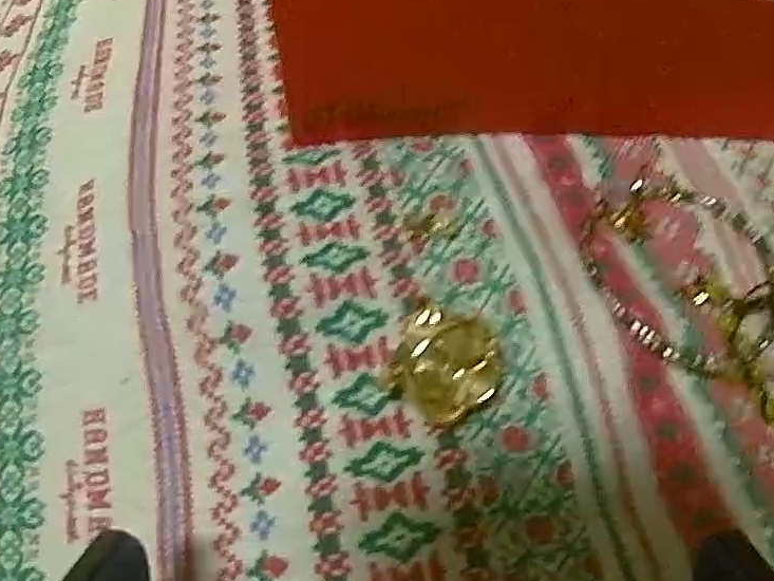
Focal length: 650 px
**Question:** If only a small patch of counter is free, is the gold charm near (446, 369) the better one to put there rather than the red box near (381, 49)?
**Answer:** yes

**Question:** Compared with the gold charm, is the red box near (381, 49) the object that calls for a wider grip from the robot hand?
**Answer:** yes

